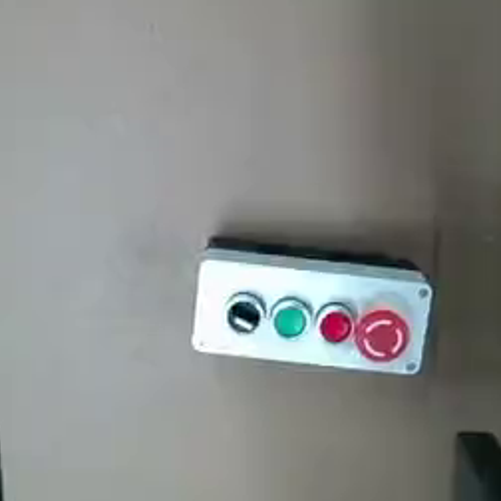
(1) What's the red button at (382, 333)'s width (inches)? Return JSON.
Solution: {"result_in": 1.4}
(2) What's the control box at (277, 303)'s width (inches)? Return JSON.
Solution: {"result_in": 3.2}
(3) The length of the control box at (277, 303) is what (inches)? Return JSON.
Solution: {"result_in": 6.6}
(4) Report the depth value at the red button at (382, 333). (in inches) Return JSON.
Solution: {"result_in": 21.5}
